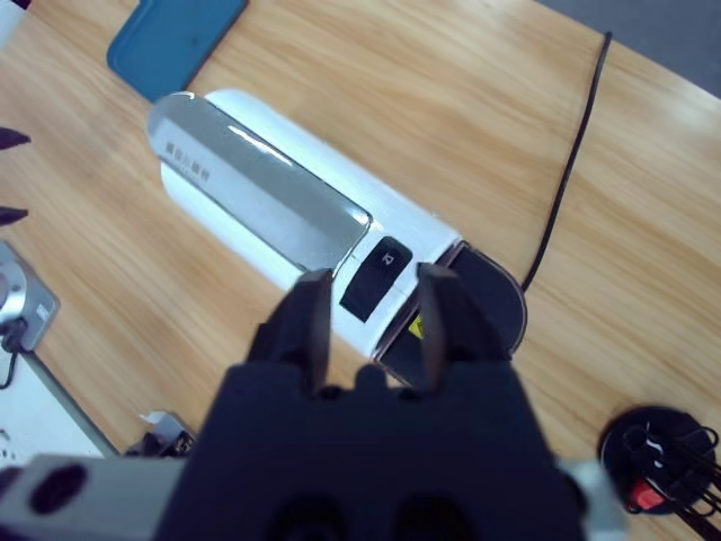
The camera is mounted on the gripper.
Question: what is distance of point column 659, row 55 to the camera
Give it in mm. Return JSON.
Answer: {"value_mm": 1038}

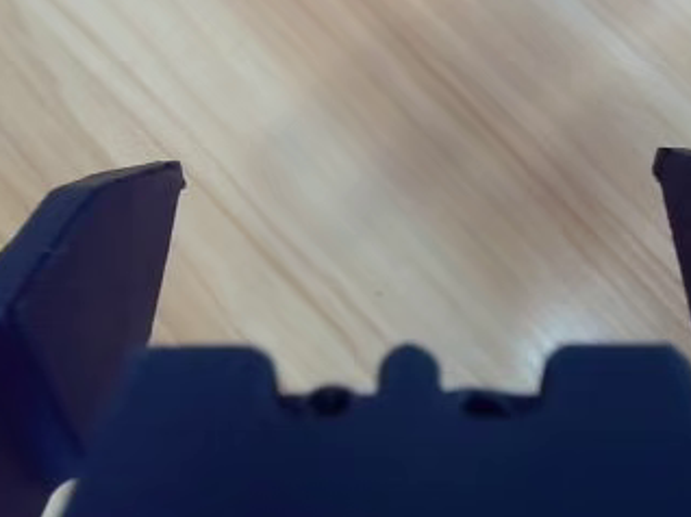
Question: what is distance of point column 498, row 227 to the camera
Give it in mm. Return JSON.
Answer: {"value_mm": 211}

